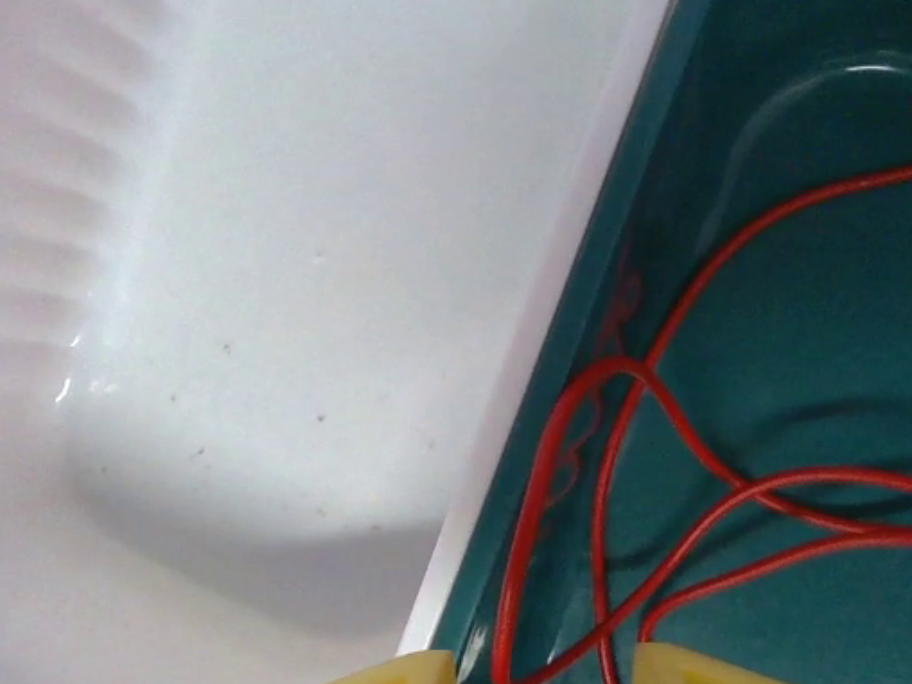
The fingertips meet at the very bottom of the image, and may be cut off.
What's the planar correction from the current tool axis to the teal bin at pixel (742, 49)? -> It's 4.2 centimetres to the right and 7.9 centimetres up.
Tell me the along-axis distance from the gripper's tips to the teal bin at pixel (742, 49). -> 9.4 centimetres.
